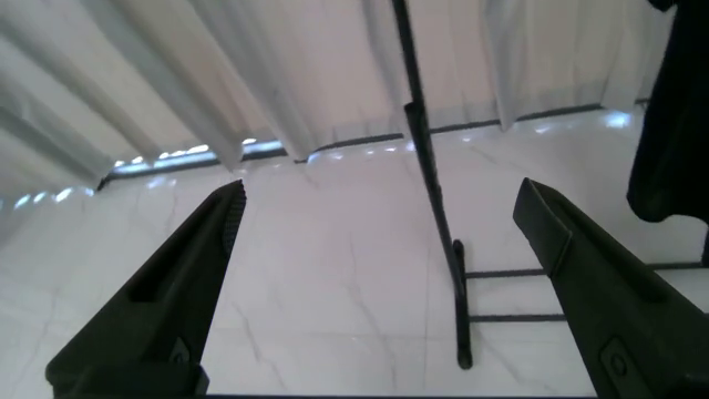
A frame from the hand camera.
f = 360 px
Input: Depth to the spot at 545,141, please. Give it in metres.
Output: 1.39
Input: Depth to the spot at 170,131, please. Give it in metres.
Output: 1.90
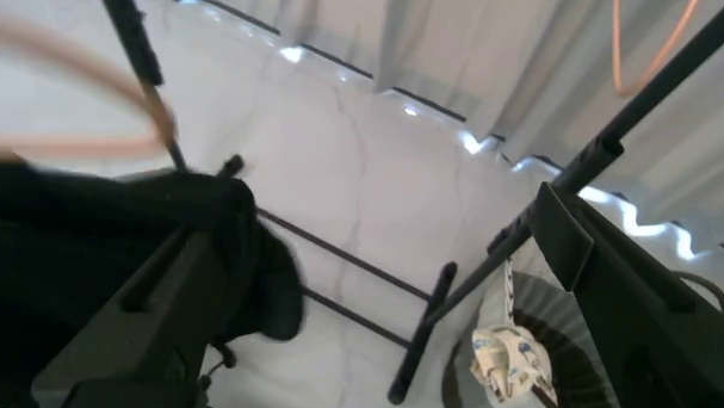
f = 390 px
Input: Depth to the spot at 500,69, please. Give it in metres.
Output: 1.25
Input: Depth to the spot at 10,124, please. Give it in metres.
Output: 1.17
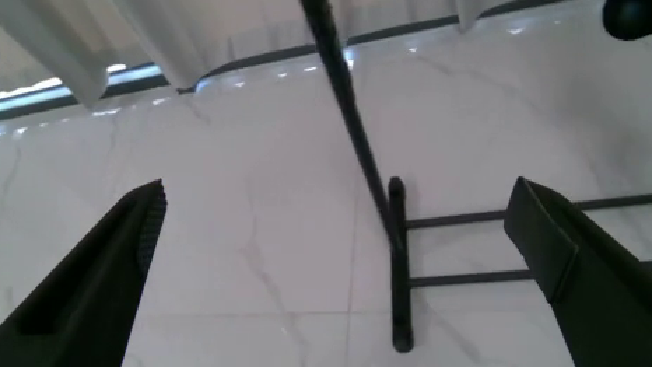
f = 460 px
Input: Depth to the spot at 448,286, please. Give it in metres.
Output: 0.92
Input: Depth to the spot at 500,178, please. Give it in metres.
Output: 1.05
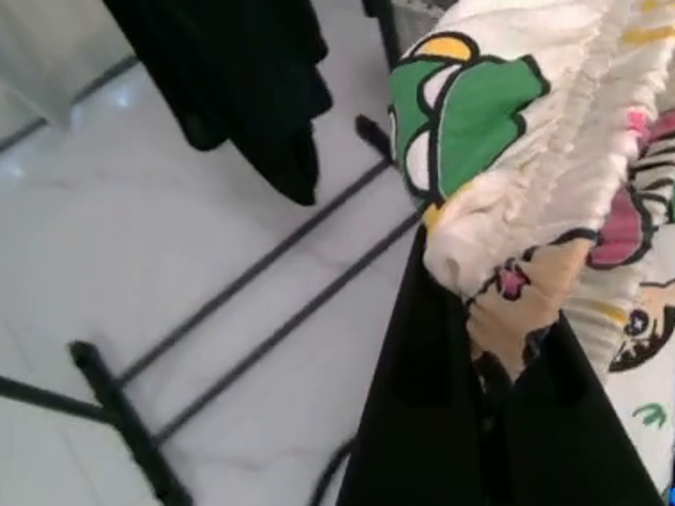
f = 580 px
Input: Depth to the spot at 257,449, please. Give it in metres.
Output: 1.02
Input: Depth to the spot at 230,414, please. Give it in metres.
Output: 1.06
